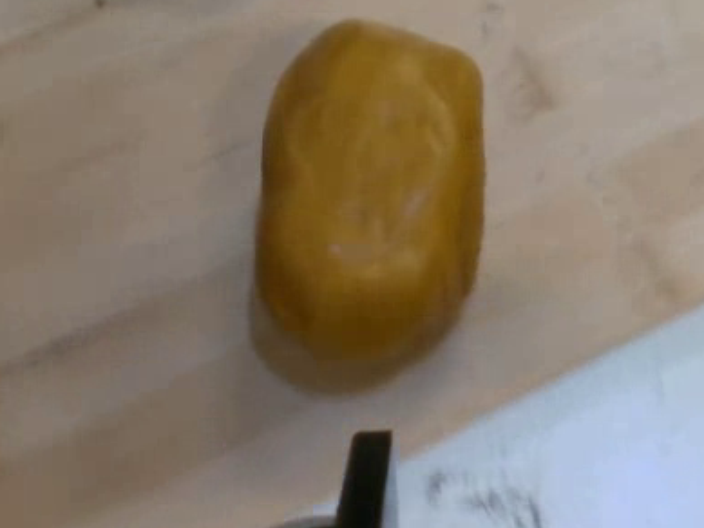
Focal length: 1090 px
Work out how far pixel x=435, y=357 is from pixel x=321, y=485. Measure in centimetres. About 4.7 centimeters
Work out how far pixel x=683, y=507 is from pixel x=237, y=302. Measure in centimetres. About 13.8 centimeters
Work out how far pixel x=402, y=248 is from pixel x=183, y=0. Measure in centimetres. About 13.0 centimeters
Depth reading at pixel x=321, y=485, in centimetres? About 29.9 centimeters
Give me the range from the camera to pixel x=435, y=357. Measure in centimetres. About 30.8 centimeters
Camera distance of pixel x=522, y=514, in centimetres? About 30.1 centimeters
